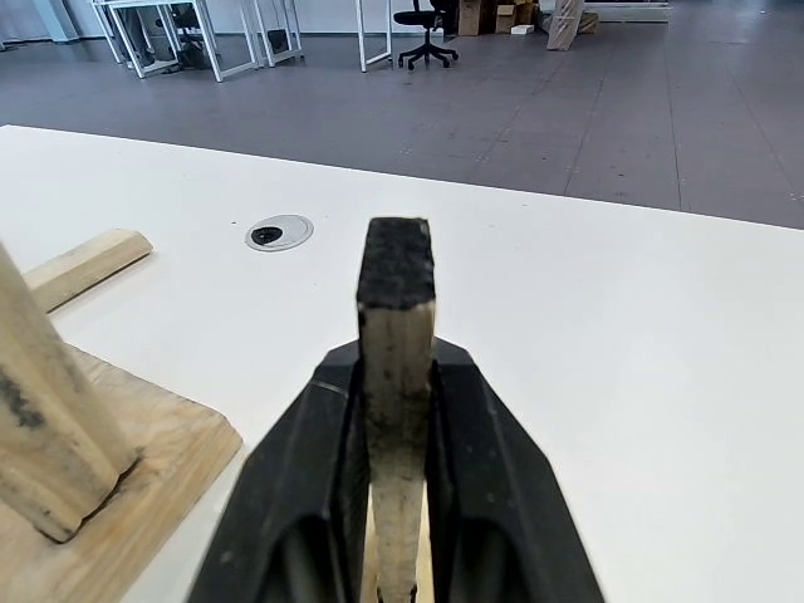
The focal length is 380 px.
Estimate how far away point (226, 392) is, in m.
0.21
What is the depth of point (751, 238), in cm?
29.3
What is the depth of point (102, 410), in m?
0.14
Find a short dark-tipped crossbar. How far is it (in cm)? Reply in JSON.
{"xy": [397, 352], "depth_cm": 6.6}
